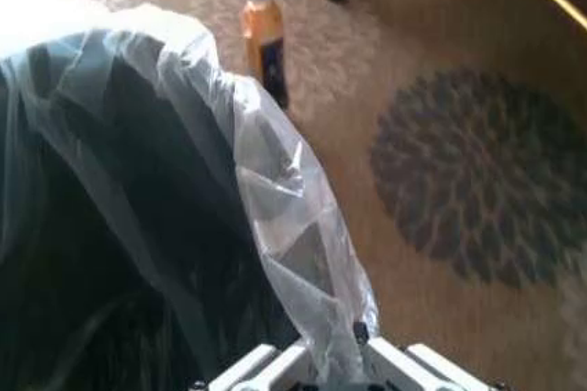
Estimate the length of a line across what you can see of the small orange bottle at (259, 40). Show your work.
Actual size ≈ 5.2 cm
Endpoints: (245, 42), (281, 39)
Size in the image = √((281 - 245)² + (42 - 39)²) = 36 px
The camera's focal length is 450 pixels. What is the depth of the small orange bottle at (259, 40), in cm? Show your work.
Depth = focal length × actual size / size in the image = 450 × 5.2 / 36 = 65.0 cm
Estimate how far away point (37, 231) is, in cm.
19.9
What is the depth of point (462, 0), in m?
0.966
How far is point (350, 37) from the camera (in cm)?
91.6
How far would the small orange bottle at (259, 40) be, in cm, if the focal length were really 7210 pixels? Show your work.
Depth = focal length × actual size / size in the image = 7210 × 5.2 / 36 = 1041.4 cm
